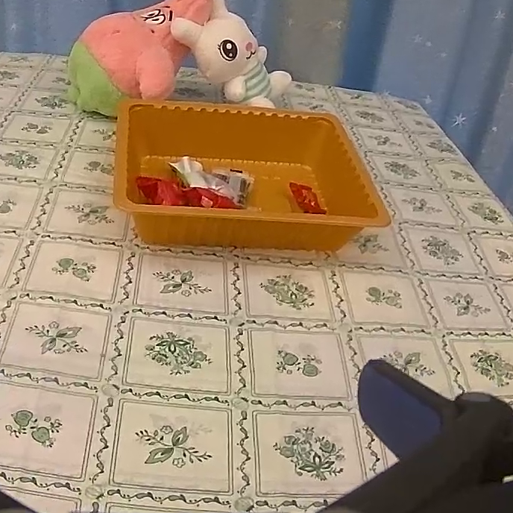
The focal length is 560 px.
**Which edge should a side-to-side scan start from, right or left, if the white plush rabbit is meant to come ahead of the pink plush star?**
right

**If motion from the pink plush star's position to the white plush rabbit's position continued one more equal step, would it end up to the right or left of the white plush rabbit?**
right

